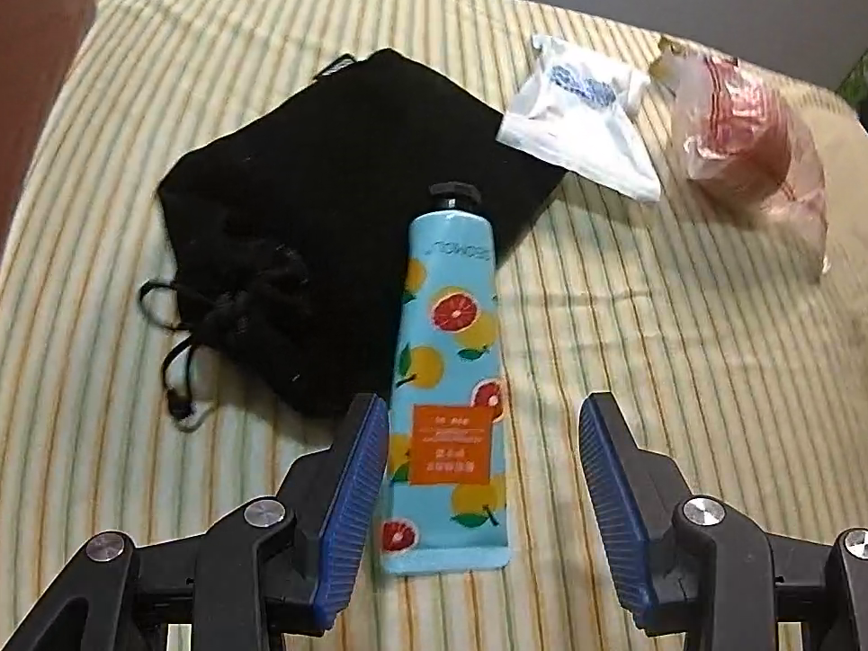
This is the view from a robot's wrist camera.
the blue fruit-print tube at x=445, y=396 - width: 3.1 centimetres
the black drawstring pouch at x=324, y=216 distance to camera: 15.6 centimetres
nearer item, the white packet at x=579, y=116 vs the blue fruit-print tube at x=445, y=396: The blue fruit-print tube
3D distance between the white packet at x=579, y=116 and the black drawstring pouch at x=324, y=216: 13.8 centimetres
